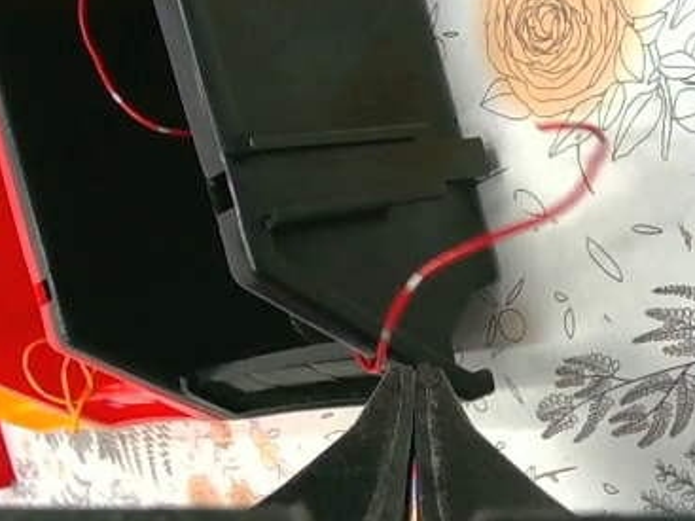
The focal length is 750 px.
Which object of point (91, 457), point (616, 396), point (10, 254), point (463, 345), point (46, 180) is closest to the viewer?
point (616, 396)

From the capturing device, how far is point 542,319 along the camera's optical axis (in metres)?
0.188

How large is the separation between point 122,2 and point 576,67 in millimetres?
151

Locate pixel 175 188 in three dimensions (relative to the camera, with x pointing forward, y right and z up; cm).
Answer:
(25.5, -5.6, 2.4)

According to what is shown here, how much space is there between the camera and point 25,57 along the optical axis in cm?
23.7

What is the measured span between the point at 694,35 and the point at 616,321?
0.065 meters

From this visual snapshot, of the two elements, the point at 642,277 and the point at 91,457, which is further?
the point at 91,457

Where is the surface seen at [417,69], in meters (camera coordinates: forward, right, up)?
(0.190, 0.018, 0.048)

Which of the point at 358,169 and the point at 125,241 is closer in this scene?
the point at 358,169

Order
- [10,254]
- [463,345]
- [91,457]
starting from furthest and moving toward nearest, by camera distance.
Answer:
[91,457] → [10,254] → [463,345]

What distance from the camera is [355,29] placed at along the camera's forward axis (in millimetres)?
177

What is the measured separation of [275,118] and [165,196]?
0.358ft

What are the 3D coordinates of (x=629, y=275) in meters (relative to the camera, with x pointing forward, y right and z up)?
(0.166, 0.065, -0.003)

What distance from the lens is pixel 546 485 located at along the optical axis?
0.196m

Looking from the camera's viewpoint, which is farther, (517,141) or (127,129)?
(127,129)

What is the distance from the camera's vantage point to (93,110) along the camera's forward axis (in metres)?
0.245

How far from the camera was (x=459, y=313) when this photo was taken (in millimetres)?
179

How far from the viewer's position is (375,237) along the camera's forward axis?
16.6 centimetres

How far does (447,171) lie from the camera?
181mm

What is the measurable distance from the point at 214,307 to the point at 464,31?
0.397 ft

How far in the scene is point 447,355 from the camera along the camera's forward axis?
17.1cm

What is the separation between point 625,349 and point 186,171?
15.6cm
